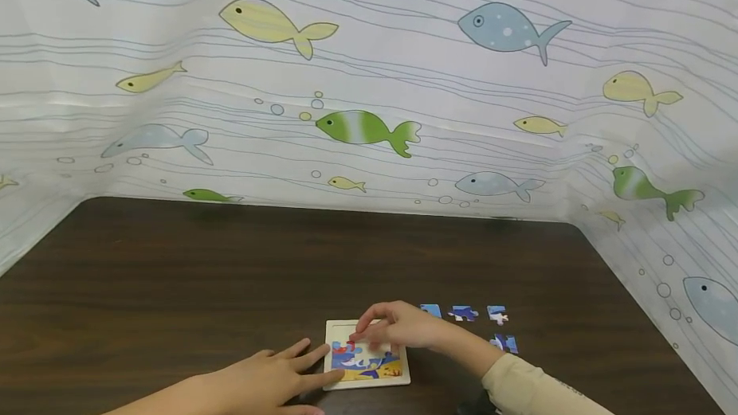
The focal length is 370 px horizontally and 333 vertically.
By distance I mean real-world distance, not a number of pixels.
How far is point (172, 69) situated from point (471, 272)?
583 millimetres

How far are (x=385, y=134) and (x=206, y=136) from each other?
0.953 ft

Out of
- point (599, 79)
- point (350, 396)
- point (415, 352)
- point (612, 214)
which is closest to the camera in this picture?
point (350, 396)

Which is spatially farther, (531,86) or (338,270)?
(338,270)

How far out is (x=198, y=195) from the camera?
2.389 feet

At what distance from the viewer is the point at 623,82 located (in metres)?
0.574

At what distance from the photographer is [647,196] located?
605 mm

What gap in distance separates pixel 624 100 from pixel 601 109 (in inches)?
1.66

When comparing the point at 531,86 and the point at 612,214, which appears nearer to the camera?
the point at 531,86

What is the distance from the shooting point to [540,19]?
492 millimetres

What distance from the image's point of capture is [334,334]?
1.721 feet

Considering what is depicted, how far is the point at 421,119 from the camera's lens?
60.6 cm

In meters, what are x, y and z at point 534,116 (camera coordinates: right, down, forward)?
(0.272, -0.166, 0.582)

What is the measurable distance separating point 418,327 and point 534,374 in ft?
0.457

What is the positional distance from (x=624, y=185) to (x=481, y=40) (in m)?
0.390

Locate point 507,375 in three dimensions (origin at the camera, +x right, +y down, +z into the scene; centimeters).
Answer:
(14.6, 19.8, 37.2)

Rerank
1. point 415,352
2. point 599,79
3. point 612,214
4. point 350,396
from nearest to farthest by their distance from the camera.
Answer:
point 350,396
point 415,352
point 599,79
point 612,214

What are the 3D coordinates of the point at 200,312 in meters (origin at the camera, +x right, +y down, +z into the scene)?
(-0.241, 0.168, 0.562)

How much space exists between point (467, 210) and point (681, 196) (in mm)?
368

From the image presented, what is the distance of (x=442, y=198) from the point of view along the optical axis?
0.714m

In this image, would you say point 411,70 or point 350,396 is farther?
point 411,70

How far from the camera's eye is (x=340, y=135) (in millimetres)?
637

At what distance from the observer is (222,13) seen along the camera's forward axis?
501 millimetres
